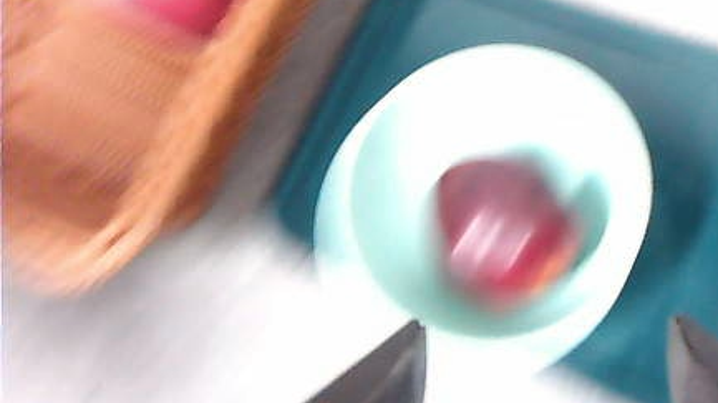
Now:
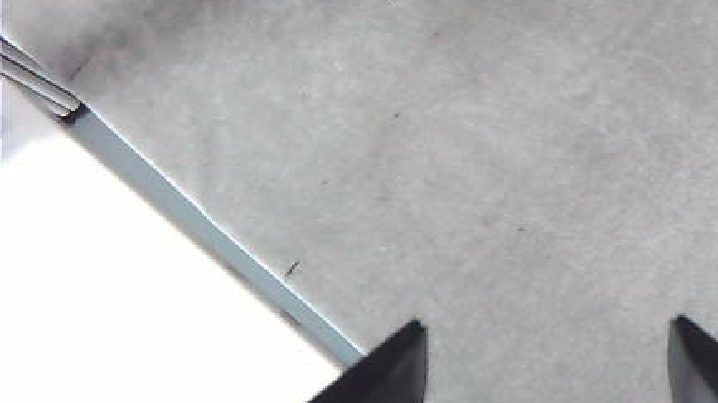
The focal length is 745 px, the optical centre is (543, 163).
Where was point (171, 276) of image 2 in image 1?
out of view
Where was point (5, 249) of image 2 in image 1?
out of view
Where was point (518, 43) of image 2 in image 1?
out of view
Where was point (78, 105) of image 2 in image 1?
out of view
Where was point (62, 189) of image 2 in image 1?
out of view
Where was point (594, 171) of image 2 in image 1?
out of view
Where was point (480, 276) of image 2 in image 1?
out of view
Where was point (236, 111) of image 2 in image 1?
out of view
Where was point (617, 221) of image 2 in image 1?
out of view
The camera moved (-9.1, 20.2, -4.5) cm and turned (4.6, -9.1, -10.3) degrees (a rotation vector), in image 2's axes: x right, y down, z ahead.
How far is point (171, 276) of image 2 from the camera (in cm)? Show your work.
In image 1: out of view, so can't triangulate
Estimated depth ≈ 38.5 cm
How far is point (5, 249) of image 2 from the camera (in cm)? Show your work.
In image 1: out of view, so can't triangulate
Estimated depth ≈ 42.3 cm
